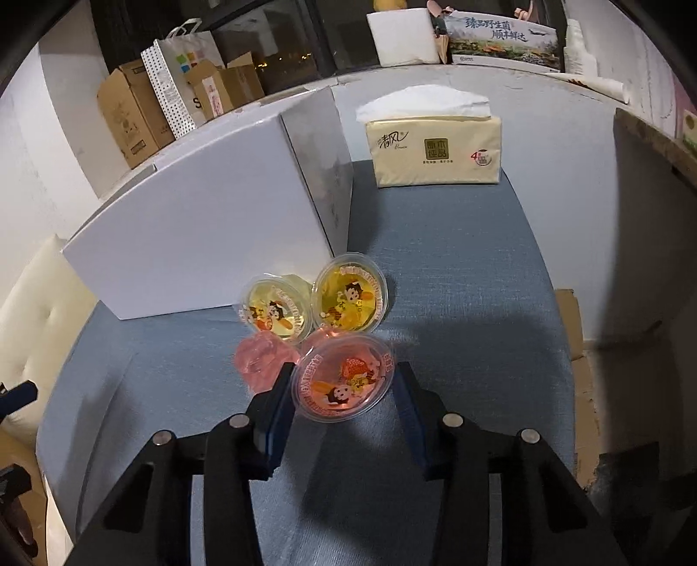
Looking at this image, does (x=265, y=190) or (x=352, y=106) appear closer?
(x=265, y=190)

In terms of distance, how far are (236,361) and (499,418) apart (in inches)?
5.53

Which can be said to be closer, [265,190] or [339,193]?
[265,190]

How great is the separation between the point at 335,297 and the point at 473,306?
0.083 metres

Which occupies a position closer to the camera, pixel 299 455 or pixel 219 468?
pixel 219 468

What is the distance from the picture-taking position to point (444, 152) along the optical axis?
8.51 inches

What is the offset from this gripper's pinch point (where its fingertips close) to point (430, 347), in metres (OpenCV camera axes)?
(0.046, -0.011, 0.010)

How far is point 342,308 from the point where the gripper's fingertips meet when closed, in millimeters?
35

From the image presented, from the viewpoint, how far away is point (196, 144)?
27.1cm

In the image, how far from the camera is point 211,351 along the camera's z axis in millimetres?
175

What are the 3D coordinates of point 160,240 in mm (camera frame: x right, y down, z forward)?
(-124, -41, 147)

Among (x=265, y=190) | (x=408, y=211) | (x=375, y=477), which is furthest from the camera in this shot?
(x=408, y=211)

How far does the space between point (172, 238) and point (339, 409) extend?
0.146m

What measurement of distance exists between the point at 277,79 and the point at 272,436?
3.571 feet

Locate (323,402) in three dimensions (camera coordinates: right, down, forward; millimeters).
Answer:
(-9, 44, 110)

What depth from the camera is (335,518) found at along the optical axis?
0.092 metres

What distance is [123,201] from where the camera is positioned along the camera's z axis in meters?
0.121

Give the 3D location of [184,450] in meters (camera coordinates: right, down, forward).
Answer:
(-0.049, 0.046, 0.063)

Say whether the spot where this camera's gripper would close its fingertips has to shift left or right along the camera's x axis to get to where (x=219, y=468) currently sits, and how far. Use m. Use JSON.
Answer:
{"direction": "left", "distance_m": 0.033}

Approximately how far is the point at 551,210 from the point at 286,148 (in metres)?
0.480

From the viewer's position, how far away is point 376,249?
7.93 inches

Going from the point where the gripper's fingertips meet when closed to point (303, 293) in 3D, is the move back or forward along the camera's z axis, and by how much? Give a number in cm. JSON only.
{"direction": "forward", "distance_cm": 2.0}

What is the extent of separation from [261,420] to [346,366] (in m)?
0.042

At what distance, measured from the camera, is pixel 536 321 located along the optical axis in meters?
0.130

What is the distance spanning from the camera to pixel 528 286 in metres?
0.147

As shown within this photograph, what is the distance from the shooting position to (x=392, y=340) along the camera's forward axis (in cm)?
14.8

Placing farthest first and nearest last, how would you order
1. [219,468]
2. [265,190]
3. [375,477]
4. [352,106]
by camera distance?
[352,106], [265,190], [375,477], [219,468]
